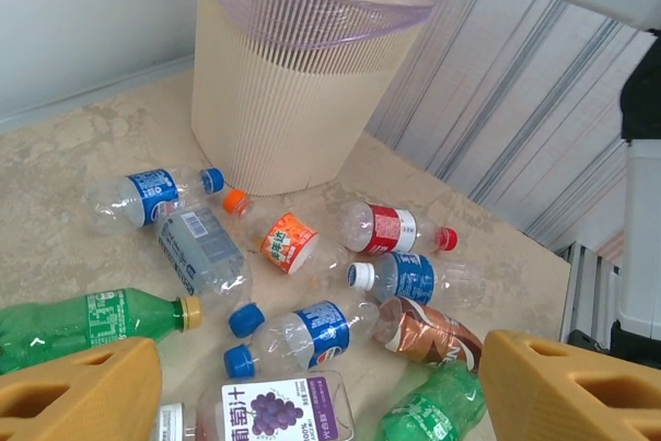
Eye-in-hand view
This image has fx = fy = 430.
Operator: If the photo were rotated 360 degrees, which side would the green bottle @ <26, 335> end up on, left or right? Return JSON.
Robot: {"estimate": "left"}
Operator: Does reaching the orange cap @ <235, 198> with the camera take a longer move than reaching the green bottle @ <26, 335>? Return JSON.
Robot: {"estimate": "yes"}
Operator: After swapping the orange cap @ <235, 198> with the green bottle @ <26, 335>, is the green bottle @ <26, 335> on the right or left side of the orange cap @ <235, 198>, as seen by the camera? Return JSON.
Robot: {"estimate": "right"}
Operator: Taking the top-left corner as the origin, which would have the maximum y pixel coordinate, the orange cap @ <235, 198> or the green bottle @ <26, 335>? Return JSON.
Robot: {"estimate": "the green bottle"}
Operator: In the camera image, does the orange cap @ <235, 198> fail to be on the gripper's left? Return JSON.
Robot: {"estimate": "no"}
